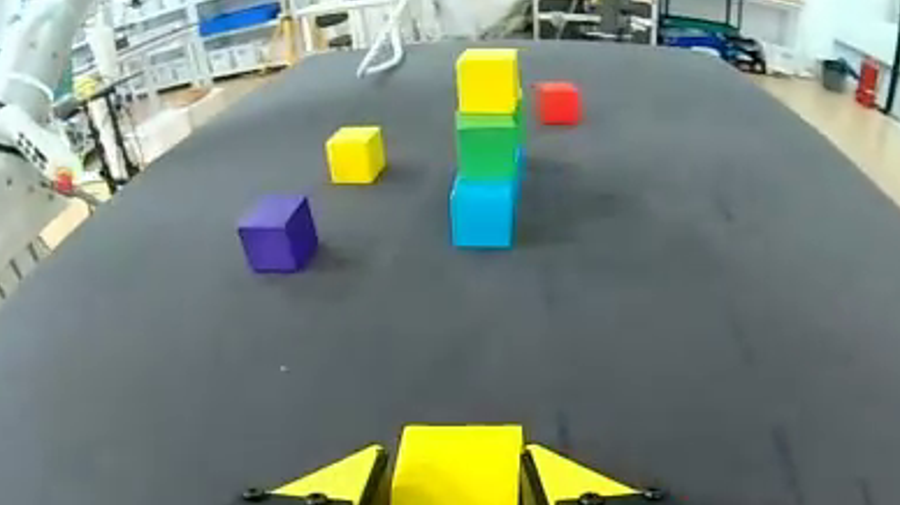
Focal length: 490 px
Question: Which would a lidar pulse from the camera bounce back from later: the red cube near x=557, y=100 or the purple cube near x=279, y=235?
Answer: the red cube

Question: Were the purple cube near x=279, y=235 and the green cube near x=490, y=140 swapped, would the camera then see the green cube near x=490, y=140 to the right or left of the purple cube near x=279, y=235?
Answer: left

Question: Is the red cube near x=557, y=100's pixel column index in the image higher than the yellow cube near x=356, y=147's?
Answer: yes

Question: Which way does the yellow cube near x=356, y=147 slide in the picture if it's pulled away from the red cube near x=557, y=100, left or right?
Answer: left

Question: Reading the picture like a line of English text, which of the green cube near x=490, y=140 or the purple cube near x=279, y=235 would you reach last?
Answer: the green cube

